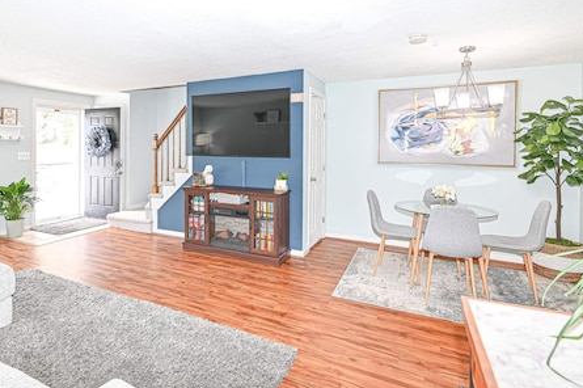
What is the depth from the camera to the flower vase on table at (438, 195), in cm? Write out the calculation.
Opposite edges: (423, 197), (456, 194)
Physical size parallel to the image plane: about 34.4 cm
Size in the image = sqrt((456 - 423)^2 + (197 - 194)^2) = 33 px
Focal length: about 340 px
Depth = focal length * physical size / size in the image = 340 * 34.4 / 33 = 354.4 cm
